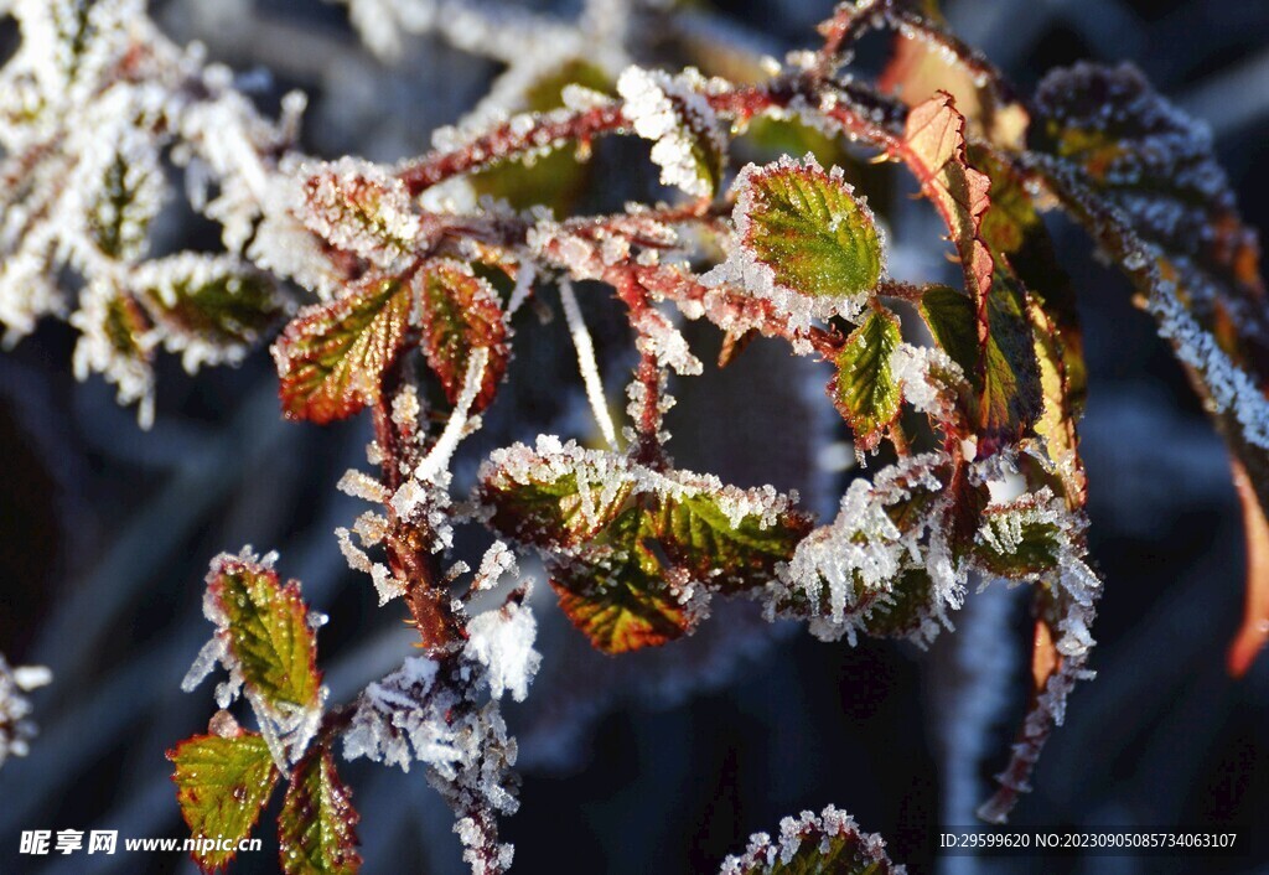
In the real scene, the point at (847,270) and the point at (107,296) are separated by 106 millimeters, point to point.
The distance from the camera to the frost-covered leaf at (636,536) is 155 millimeters.
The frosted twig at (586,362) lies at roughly 165 millimeters from the camera.
